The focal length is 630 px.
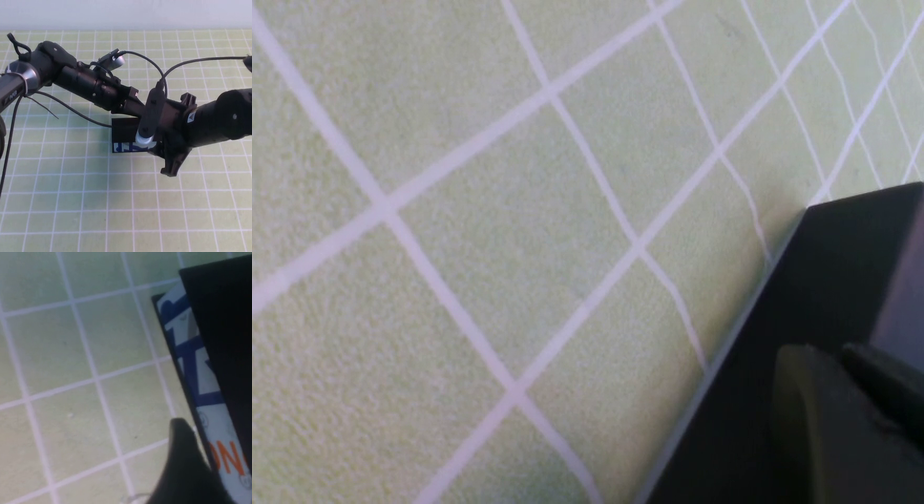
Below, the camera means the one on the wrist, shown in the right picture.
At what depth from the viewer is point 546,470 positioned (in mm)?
116

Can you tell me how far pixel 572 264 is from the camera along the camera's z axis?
0.129 m

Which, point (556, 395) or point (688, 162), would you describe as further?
point (688, 162)

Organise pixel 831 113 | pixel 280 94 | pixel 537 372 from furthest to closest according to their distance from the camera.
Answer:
pixel 831 113 > pixel 537 372 > pixel 280 94

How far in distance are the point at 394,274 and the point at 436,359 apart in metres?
0.015

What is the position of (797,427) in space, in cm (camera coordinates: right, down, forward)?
(3.3, 2.6, 9.7)

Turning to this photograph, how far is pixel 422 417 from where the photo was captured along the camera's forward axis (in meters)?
0.101

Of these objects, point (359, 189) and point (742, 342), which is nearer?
point (359, 189)

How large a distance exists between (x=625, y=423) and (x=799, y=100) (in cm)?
13.4

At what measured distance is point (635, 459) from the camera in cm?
13.2

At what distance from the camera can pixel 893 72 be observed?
0.931ft

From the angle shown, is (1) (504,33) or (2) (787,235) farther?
(2) (787,235)

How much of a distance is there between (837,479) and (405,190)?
7.6 centimetres

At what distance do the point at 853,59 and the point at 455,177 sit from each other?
0.201 meters

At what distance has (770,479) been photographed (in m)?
0.116

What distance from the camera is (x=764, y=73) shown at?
19.8 centimetres

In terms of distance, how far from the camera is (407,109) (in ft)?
0.351

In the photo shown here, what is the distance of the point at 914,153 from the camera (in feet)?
0.953

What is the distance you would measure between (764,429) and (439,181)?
8.0 centimetres

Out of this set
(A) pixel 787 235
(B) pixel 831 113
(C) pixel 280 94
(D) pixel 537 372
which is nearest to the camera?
(C) pixel 280 94

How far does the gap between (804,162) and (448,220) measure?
139mm

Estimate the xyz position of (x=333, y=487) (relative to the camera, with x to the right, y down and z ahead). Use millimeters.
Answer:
(-35, 32, 90)

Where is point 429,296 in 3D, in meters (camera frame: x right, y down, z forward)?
(-0.026, 0.006, 0.105)
